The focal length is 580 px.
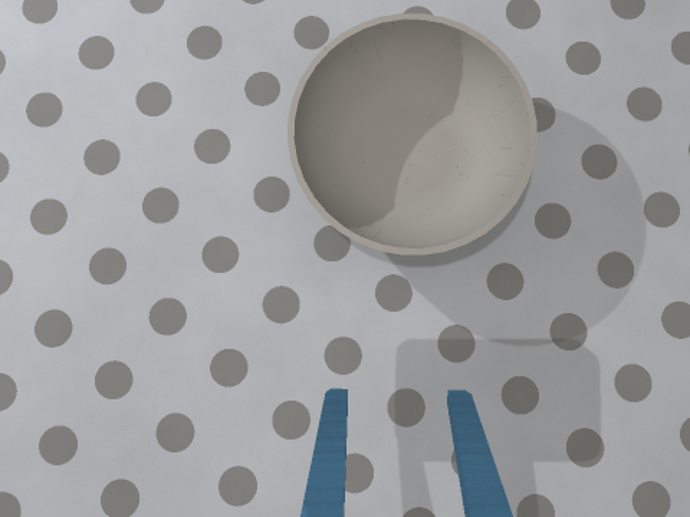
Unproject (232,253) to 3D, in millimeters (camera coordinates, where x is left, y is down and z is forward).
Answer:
(55, -2, 285)

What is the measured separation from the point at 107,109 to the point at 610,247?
25.8 centimetres

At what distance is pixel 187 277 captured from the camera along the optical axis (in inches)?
11.19

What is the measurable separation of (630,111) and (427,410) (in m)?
0.180

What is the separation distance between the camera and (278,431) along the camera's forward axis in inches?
10.80

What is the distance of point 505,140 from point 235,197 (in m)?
0.133

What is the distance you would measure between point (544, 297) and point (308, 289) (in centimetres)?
11.4

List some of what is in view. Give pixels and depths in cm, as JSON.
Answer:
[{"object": "bowl", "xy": [411, 134], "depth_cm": 28.5}]

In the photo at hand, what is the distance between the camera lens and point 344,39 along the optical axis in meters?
0.261

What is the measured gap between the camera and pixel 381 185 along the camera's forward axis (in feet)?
0.925

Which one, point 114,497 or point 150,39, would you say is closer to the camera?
point 114,497

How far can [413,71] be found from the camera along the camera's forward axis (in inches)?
11.12

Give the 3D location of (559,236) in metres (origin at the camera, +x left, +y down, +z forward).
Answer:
(-0.105, -0.011, 0.280)

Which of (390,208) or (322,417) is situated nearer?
(322,417)

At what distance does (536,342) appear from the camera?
0.275 metres

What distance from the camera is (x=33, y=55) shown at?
30.0 centimetres

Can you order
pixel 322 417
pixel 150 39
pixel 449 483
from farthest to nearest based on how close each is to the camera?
pixel 150 39 > pixel 449 483 > pixel 322 417

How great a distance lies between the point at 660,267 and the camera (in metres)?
0.277
